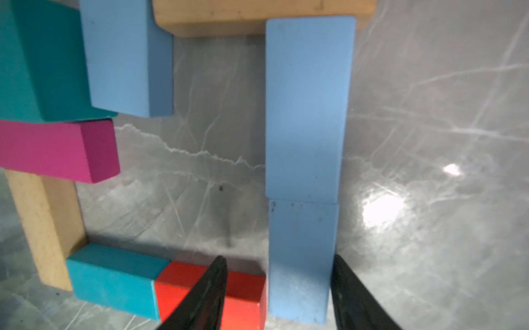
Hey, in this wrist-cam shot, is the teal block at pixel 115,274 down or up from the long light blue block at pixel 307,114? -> Down.
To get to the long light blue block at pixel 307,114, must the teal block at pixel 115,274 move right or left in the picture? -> Right.
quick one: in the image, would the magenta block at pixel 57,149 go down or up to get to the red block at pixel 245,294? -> Down.
